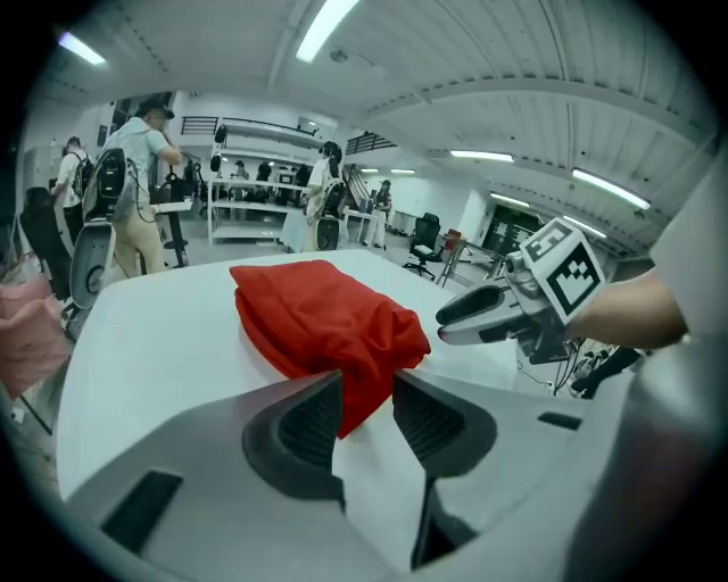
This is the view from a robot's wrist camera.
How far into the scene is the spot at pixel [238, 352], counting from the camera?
Approximately 17.8 centimeters.

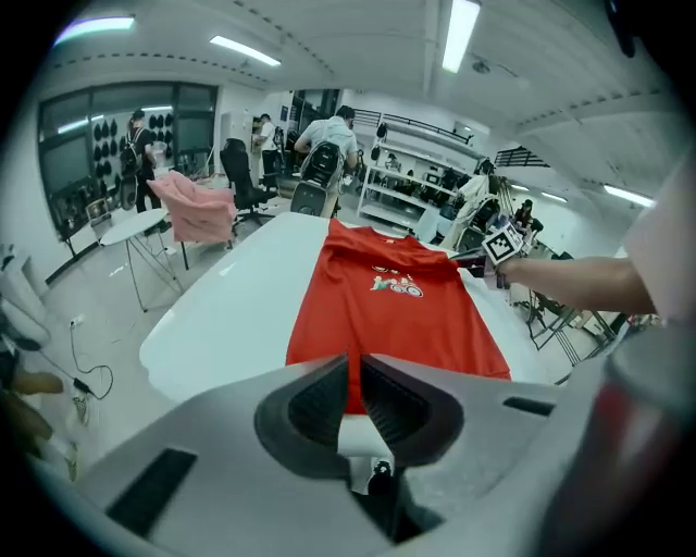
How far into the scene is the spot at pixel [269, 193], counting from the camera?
Approximately 187.8 centimeters.

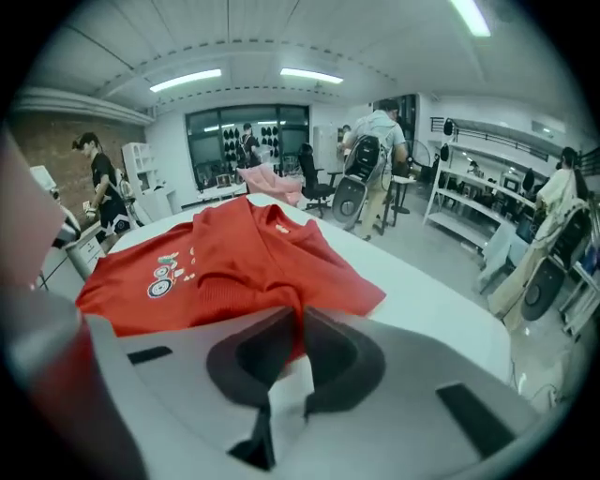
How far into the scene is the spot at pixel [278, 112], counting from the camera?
Approximately 333.9 centimeters.

